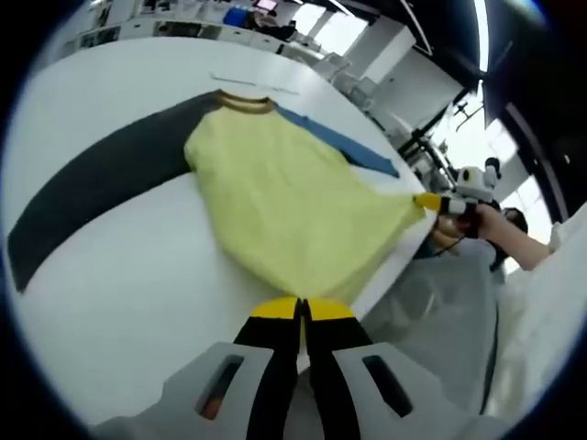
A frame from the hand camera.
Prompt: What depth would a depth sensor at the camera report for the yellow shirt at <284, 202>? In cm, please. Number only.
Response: 24.5

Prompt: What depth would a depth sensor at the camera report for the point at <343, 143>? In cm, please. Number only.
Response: 46.6

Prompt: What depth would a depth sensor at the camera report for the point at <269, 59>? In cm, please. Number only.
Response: 70.6

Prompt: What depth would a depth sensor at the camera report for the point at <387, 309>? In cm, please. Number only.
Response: 27.6

